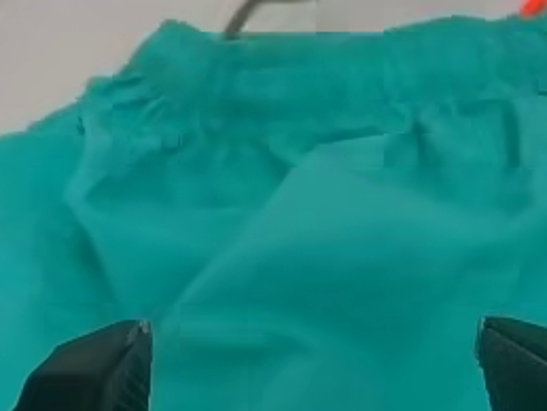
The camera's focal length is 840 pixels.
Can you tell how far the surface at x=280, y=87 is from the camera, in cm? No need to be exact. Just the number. 27
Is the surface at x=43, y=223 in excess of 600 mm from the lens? no
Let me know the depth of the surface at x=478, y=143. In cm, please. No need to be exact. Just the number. 25
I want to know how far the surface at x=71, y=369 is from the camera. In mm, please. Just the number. 80
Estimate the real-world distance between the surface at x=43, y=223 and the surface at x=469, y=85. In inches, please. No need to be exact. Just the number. 5
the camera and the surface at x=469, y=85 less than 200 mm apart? no
